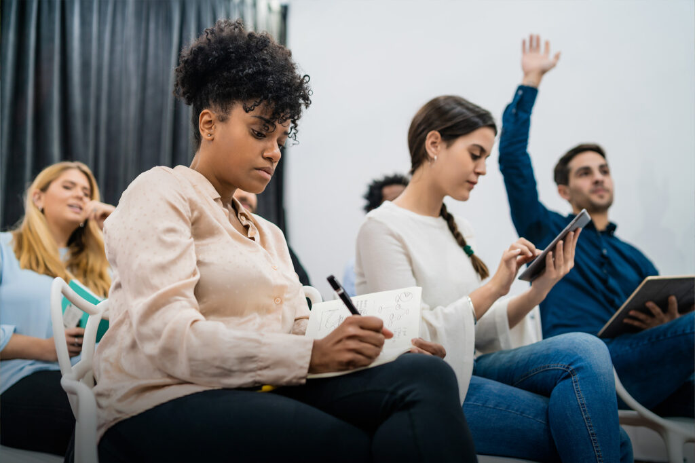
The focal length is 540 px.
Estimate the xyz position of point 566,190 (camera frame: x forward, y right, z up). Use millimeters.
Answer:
(2129, 857, 161)

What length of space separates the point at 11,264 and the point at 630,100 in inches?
87.8

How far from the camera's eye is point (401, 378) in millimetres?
671

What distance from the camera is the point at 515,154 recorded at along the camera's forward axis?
5.87 feet

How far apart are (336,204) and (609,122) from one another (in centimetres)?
135

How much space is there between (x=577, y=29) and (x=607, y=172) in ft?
1.99

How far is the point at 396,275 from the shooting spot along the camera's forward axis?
4.09 feet

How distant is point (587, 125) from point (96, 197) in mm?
1912

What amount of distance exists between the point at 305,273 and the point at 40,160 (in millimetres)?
1448

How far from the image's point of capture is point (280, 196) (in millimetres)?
3111

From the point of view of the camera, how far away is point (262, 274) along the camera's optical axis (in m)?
0.82

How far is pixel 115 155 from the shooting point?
2.74m

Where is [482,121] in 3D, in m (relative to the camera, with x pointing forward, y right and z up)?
(1.42, 0.35, 0.29)

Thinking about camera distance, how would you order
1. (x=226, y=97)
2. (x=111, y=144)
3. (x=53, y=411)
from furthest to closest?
(x=111, y=144) → (x=53, y=411) → (x=226, y=97)

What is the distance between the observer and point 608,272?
6.00ft

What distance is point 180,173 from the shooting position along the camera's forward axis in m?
0.84

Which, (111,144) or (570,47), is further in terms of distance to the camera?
(111,144)

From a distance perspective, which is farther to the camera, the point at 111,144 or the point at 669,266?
the point at 111,144

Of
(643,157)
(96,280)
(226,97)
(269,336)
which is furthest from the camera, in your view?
(643,157)

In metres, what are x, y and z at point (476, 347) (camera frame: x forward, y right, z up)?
(1.35, 0.32, -0.29)

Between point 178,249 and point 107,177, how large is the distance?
7.48ft

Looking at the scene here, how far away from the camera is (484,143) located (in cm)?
142

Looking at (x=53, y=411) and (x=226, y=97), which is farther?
(x=53, y=411)
